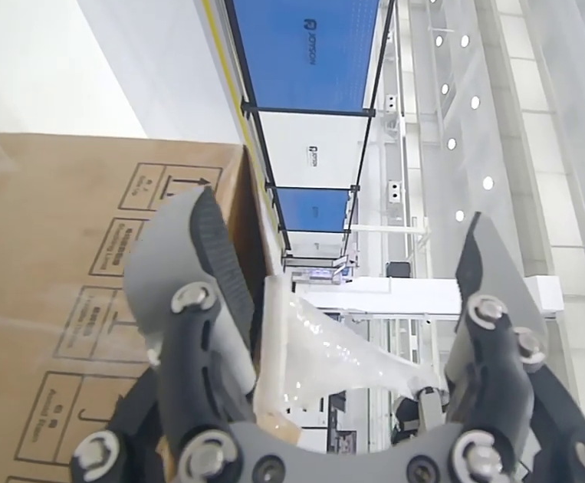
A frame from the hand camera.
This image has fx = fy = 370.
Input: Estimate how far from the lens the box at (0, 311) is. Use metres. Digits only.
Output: 0.176
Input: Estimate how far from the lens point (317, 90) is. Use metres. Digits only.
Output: 2.896
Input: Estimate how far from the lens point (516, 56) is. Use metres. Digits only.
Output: 7.916
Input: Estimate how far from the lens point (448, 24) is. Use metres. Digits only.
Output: 9.135
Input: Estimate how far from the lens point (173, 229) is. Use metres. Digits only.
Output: 0.098
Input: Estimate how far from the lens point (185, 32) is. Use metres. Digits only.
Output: 1.954
